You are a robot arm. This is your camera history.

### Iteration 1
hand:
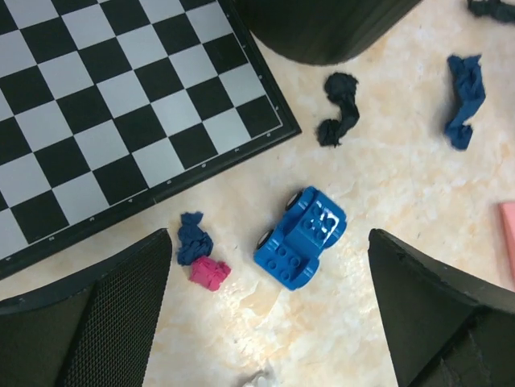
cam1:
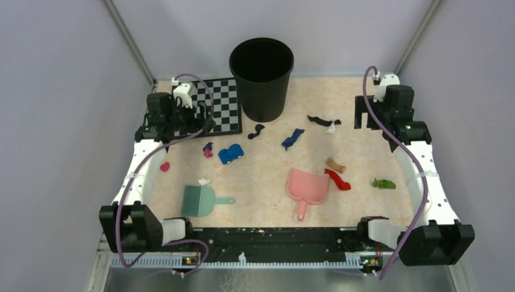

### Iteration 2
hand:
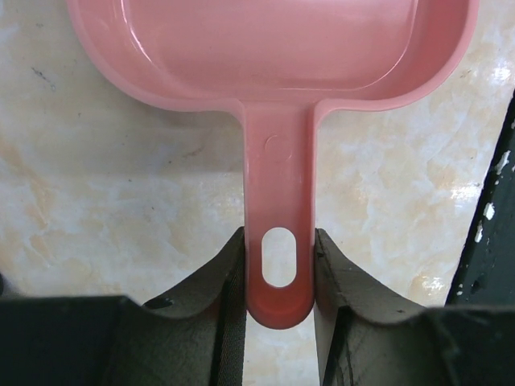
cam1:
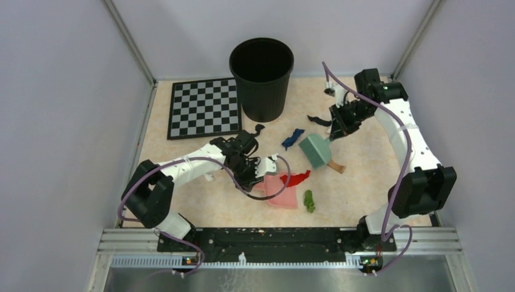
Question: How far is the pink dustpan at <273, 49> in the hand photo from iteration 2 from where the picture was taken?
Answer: Close to 6 inches.

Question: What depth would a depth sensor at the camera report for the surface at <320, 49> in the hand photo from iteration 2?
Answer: Depth: 6 inches.

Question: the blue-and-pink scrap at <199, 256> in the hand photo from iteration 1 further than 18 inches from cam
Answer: No.

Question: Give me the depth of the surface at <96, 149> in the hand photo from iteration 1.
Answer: The depth is 12 inches.

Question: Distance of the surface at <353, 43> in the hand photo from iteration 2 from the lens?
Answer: Somewhere near 6 inches.

